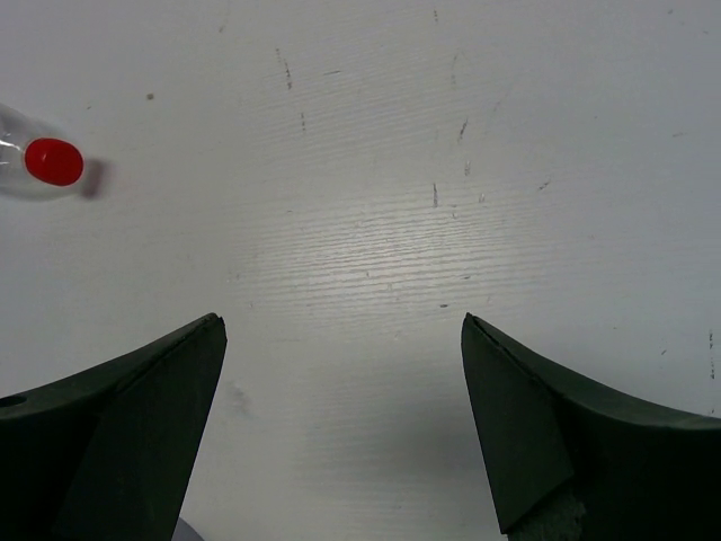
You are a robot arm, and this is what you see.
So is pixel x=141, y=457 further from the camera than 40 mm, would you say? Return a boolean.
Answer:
true
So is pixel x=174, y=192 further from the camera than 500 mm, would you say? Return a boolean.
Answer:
false
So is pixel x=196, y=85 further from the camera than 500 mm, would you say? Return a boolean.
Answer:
false
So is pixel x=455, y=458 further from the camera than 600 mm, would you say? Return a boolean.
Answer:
false
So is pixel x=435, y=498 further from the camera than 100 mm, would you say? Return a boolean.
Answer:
true
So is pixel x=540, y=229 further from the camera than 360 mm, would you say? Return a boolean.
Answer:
false
